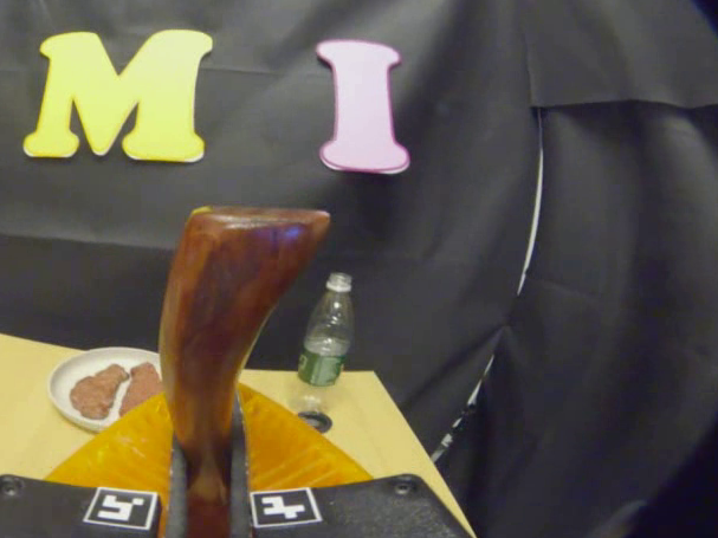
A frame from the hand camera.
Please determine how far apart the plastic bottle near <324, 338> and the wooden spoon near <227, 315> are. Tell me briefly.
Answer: Around 419 millimetres.
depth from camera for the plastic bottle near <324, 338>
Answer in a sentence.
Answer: The depth is 486 millimetres.
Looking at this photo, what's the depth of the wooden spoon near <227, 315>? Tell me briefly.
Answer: Approximately 77 millimetres.
